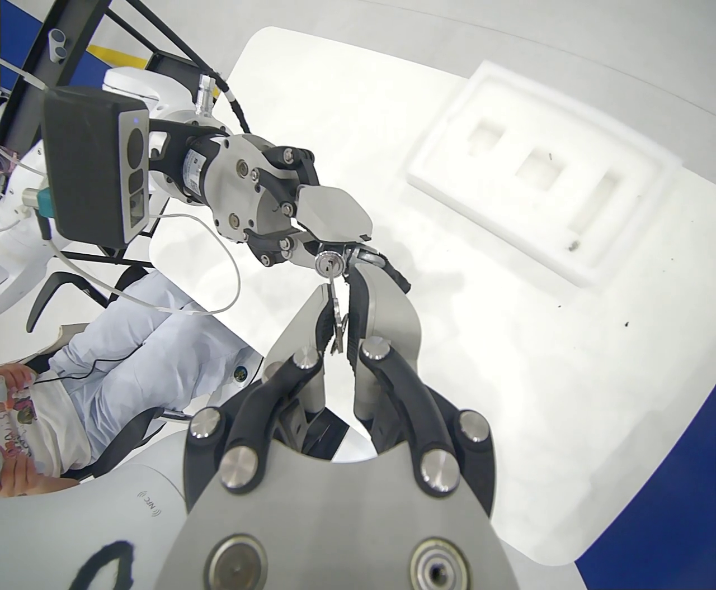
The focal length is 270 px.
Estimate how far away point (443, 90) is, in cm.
43.3
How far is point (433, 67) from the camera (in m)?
1.049
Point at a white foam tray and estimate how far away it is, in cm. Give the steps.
Position in the image: (540, 169)
Edges: (501, 237), (583, 103)
Apparent span = sqrt((583 - 501)**2 + (237 - 103)**2) = 157 px
Actual span ~ 21.9 cm
Depth = focal length * actual span / apparent span = 270 * 21.9 / 157 = 37.7 cm
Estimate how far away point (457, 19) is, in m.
1.028
